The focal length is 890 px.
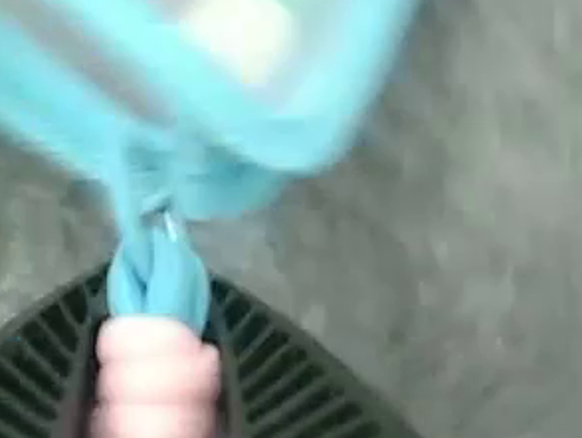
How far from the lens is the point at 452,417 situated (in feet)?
0.796

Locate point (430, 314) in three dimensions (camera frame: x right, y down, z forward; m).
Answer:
(0.037, 0.025, 0.247)

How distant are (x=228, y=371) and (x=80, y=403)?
18 mm

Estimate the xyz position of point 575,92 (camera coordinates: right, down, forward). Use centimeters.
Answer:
(8.5, -3.8, 27.2)

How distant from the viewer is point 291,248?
24.2 cm

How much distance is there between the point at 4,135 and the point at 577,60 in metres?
0.170

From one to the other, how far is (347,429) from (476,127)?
17.7 centimetres

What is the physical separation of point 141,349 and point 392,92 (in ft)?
0.531

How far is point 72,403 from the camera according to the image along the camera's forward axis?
104 mm

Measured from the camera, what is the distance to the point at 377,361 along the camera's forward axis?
0.792ft

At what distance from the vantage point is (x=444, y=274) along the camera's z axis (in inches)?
9.85

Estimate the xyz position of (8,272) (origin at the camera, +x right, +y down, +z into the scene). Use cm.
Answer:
(-7.1, 1.4, 22.3)

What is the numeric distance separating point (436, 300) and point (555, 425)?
45mm

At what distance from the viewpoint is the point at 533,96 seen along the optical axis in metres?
0.268

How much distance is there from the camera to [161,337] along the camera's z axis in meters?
0.114

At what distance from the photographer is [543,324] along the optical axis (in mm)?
254

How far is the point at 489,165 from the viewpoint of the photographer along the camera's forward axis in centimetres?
26.0
